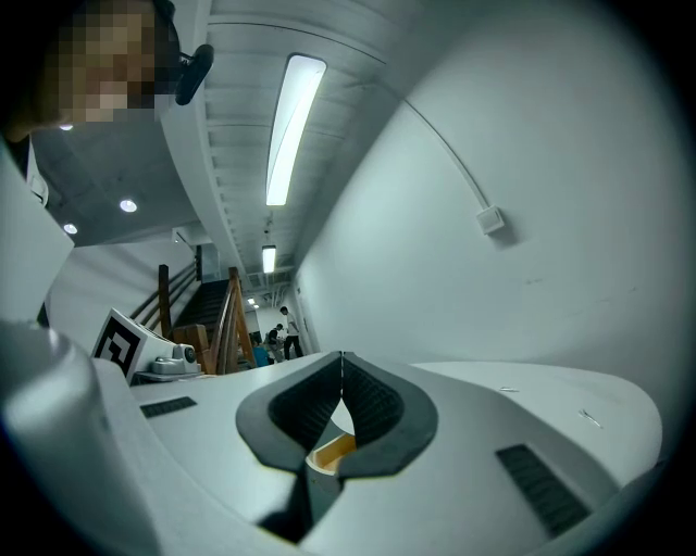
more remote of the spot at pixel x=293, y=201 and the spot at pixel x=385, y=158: the spot at pixel x=293, y=201
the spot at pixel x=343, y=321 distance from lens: 1.79 m
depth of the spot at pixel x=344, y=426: 0.51 m
